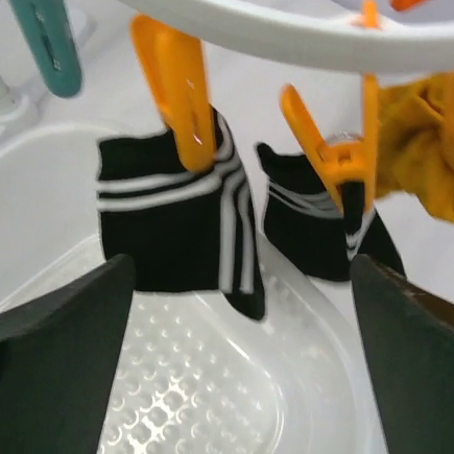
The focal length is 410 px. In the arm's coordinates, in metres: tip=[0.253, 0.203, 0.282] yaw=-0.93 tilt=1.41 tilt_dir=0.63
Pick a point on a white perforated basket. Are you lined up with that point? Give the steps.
White perforated basket: pixel (211, 391)
Spot straight below the gripper: (227, 375)
Offset right in the image ~ -0.014 m
Offset up in the image ~ -0.014 m
Image right, in the arm's axes = (cos(yaw), sin(yaw)) = (cos(-0.93), sin(-0.93)) = (0.598, -0.802)
Image up, in the arm's axes = (-sin(yaw), cos(yaw)) = (0.802, 0.598)
Move = offset right * image right + offset up * image up = -0.014 * (0.598, -0.802) + (-0.014) * (0.802, 0.598) = (-0.020, 0.003) m
Goal = tip + move = (0.253, 0.203) + (-0.020, 0.003) = (0.233, 0.206) m
Length of the move = sqrt((-0.020)**2 + 0.003**2) = 0.02022 m
Lined up (within 0.02 m)? 0.02022 >= 0.02, so no
